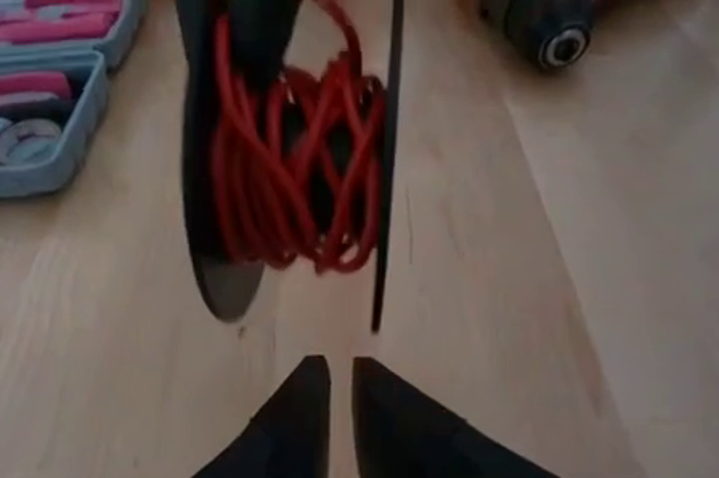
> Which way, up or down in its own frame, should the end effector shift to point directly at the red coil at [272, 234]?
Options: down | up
up
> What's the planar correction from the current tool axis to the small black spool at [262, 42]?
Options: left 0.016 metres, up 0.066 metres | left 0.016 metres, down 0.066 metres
left 0.016 metres, up 0.066 metres
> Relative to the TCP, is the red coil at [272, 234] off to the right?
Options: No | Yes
No
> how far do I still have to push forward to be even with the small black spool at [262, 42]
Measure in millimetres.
7 millimetres
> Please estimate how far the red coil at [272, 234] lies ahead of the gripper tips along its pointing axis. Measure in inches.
0.2 inches
